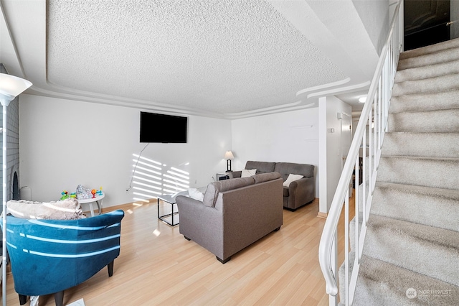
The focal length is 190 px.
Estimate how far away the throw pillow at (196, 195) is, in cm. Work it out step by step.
Edge pixels: (187, 191), (203, 197)
True span ≈ 23.7 cm
Span in pixels = √((203 − 187)² + (197 − 191)²) = 17 px
Distance = focal length × true span ÷ span in pixels = 190 × 23.7 ÷ 17 = 264.9 cm
